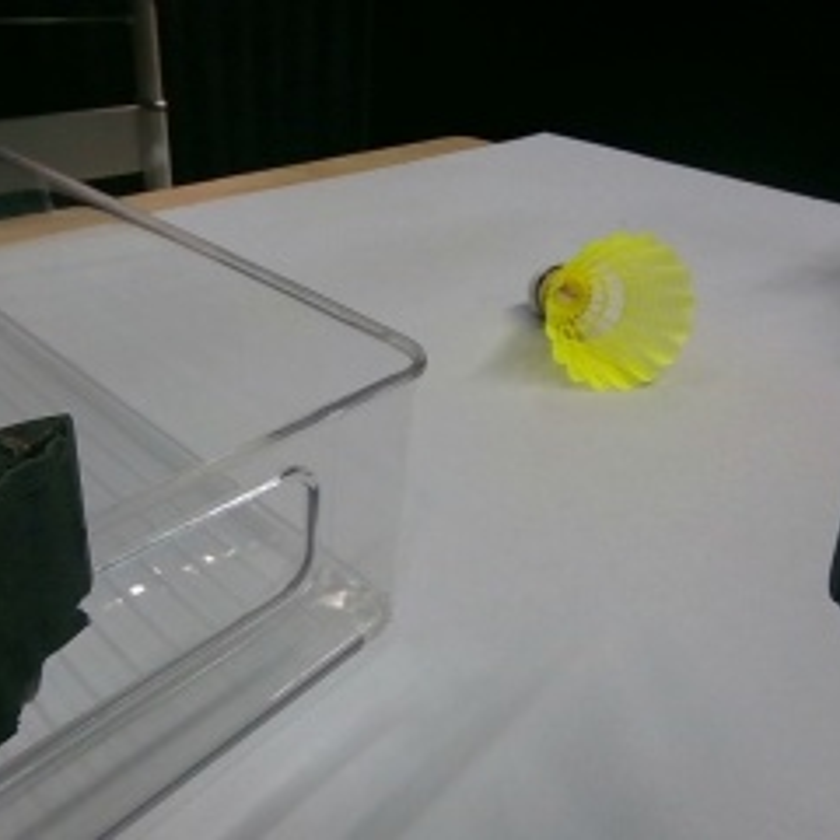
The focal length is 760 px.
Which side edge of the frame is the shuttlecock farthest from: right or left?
Left.
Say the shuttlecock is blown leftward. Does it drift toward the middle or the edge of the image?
The middle.
